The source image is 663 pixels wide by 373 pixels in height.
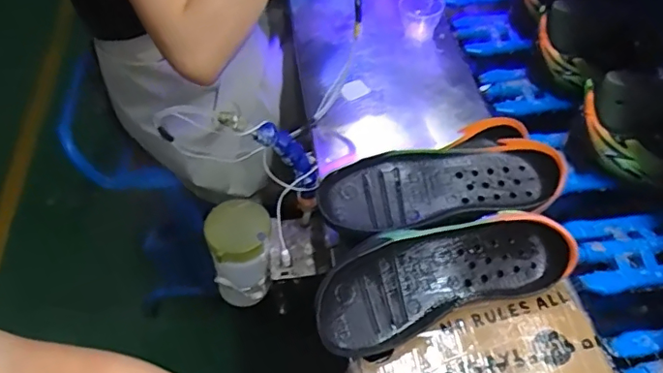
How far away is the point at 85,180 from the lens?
1.439m

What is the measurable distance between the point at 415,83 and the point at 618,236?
318mm

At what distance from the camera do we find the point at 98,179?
3.263ft

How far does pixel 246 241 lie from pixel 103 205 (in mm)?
983

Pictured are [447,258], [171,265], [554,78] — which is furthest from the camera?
[171,265]

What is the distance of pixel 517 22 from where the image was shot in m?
0.886

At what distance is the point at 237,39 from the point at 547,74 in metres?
0.440

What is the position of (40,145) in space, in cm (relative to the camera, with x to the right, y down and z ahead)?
(-75.8, -10.6, 141.2)

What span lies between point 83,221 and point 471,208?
3.943ft

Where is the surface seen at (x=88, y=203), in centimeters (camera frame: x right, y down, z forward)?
(-65.4, 4.7, 146.0)

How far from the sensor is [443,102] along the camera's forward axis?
73.4 cm

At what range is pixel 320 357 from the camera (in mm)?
1421

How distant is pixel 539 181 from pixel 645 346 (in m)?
0.196

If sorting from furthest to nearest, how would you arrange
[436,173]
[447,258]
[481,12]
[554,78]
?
[481,12] > [554,78] > [436,173] > [447,258]

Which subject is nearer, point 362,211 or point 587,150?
point 362,211

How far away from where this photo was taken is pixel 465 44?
34.14 inches

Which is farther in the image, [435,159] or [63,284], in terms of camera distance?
[63,284]

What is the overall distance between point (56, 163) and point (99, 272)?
323 mm

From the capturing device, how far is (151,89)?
2.771ft

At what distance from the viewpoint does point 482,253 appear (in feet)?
1.720

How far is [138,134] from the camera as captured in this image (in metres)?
0.898

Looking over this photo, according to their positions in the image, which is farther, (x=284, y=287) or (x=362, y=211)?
(x=284, y=287)

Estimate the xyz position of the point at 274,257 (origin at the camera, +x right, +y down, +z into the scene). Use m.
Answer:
(-0.068, 0.085, 0.648)
